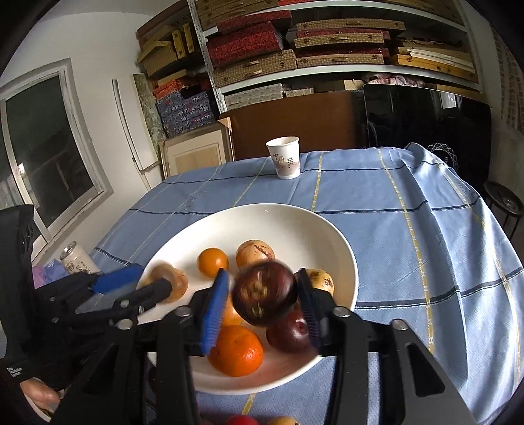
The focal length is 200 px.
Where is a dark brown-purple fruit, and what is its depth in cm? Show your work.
Location: (264, 291)
Edge pixels: (240, 316), (288, 268)
Span in the image = sqrt((288 - 240)**2 + (316 - 268)**2) = 68 px
Actual span ~ 3.7 cm
Depth = focal length * actual span / span in the image = 200 * 3.7 / 68 = 10.9 cm
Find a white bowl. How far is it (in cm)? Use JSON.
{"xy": [303, 239], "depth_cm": 25.7}
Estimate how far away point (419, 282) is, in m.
0.168
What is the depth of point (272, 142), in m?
0.437
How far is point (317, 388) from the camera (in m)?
0.122
